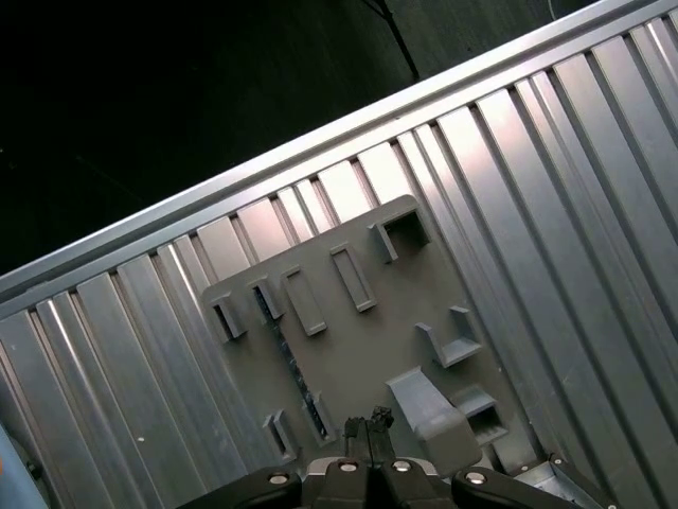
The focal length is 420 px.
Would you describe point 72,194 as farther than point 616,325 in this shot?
Yes

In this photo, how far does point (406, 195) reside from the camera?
1.227 ft

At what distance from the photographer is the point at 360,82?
1239 mm

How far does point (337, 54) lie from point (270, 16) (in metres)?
0.234

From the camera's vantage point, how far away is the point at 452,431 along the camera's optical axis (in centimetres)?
22.8

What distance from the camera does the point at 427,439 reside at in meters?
0.228

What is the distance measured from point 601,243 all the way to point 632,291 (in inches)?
2.03

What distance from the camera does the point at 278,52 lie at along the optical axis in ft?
4.089

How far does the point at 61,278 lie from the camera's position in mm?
373

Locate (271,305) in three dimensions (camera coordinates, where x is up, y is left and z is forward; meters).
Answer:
(-0.037, 0.054, 0.344)

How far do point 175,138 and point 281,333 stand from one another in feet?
3.467

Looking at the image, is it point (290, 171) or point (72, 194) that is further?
point (72, 194)

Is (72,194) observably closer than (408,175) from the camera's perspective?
No

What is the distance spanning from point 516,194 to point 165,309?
0.331 metres

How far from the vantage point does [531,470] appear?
0.362m

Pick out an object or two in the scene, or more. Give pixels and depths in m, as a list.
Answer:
- dark strip (289, 356): 0.361 m

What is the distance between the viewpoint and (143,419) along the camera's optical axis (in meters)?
0.369

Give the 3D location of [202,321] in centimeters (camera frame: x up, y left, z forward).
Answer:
(-5.5, 11.9, 37.2)
